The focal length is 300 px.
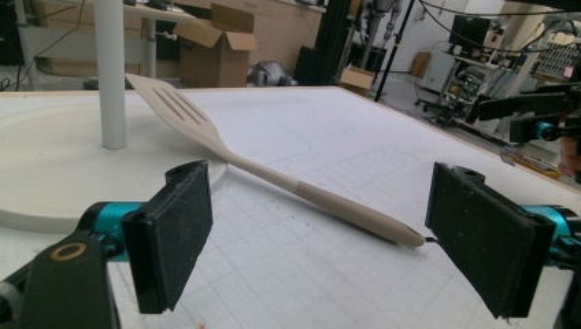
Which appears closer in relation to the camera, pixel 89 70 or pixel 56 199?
pixel 56 199

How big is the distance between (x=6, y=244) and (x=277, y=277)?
0.163m

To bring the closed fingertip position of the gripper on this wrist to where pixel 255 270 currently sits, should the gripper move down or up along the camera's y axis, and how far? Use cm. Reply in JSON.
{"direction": "down", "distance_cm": 6.3}

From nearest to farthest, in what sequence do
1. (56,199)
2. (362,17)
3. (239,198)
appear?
(56,199) → (239,198) → (362,17)

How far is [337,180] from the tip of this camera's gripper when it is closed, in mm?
220

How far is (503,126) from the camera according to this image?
2959 millimetres

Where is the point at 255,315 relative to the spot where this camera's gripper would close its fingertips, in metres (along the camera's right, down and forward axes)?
(-0.030, 0.079, 0.056)

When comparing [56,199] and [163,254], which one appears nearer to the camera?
[163,254]

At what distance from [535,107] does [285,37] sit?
3.066m

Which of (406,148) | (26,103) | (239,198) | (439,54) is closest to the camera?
(239,198)

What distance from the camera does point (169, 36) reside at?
6.139 feet

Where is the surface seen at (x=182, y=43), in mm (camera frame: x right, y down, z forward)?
(-856, -962, 2351)

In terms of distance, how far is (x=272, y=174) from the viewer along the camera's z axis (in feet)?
0.915

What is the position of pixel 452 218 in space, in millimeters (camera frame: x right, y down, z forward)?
(48, 16, 88)

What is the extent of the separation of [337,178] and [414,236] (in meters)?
0.110

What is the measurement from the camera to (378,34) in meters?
3.503

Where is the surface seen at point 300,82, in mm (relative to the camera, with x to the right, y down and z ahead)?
(109, -880, 3216)

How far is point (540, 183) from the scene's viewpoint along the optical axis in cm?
47.1

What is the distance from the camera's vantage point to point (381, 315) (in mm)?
188

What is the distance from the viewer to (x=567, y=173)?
34.7cm

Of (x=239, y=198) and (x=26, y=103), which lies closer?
(x=239, y=198)

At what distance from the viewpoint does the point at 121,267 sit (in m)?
0.177

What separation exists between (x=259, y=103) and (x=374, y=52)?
338.5 cm

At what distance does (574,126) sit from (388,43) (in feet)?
12.109

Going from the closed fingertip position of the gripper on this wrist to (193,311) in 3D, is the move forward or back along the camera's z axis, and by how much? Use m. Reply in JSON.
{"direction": "forward", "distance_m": 0.050}

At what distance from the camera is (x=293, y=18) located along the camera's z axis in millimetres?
3058

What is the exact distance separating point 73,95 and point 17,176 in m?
0.214
